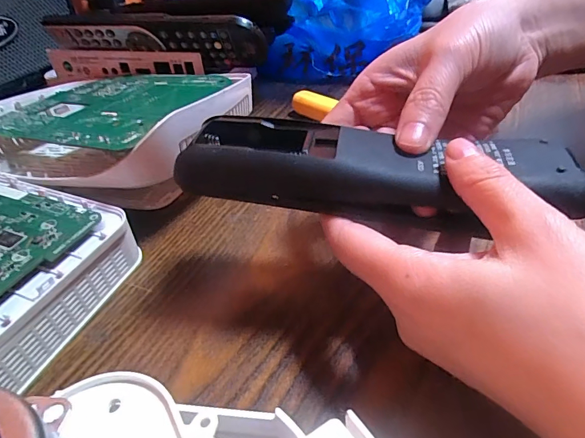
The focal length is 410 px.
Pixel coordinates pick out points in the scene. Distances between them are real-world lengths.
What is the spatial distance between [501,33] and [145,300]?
8.44 inches

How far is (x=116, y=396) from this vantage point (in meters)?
0.121

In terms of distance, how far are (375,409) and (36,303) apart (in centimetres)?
14.6

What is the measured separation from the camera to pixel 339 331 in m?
0.195

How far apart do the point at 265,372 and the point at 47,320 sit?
9.8 cm

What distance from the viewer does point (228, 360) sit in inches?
7.28

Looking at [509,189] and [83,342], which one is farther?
[83,342]

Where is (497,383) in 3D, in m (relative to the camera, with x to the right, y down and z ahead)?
(0.059, 0.047, 0.118)

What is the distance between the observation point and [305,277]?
0.727 feet

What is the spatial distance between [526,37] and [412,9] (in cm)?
30.7

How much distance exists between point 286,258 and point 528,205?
0.439 ft

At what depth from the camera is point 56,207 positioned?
215 millimetres

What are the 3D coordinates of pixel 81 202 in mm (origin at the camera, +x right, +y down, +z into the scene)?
(-112, -9, 221)

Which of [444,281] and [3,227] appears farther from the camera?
[3,227]

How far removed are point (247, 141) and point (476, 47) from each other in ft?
0.360

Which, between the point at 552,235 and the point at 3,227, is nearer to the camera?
the point at 552,235

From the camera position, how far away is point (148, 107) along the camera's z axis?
265 millimetres

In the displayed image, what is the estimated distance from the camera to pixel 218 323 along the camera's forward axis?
20.1cm

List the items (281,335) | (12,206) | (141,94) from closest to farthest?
(281,335), (12,206), (141,94)

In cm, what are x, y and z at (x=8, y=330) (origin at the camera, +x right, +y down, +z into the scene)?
(-11.3, 4.4, 16.6)

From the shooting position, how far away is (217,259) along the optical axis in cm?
23.5

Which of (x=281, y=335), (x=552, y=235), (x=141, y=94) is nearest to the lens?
(x=552, y=235)

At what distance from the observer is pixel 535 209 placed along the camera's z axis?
4.84 inches
